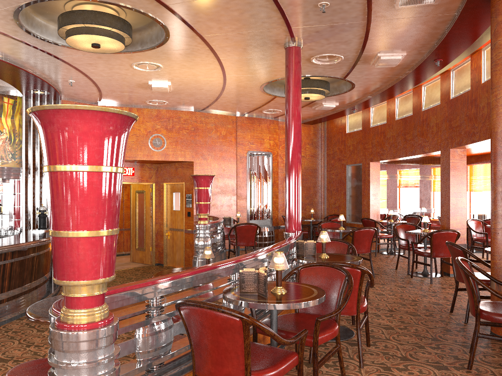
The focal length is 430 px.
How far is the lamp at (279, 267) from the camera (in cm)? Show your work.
Opposite edges: (280, 251), (276, 294)
True span ≈ 26.9 cm
Apparent span = √((280 - 276)² + (294 - 251)²) = 43 px
Distance from the camera = focal length · true span / apparent span = 430 · 26.9 / 43 = 269.0 cm
